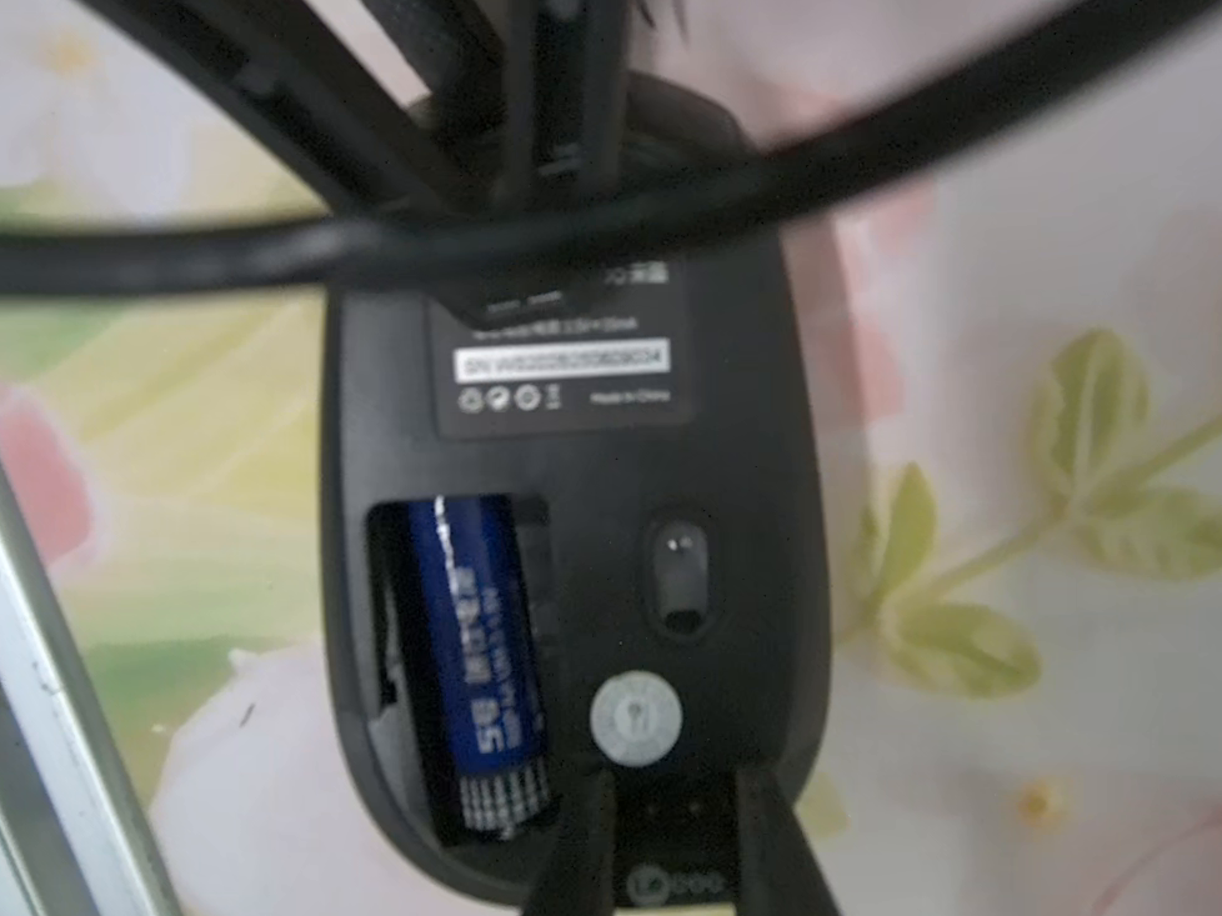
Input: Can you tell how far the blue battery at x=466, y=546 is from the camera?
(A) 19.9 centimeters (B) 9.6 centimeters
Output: (B)
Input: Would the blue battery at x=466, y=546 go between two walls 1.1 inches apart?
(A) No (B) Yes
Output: (B)
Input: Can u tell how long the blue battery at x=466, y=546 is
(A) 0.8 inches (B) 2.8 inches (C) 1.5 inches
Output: (C)
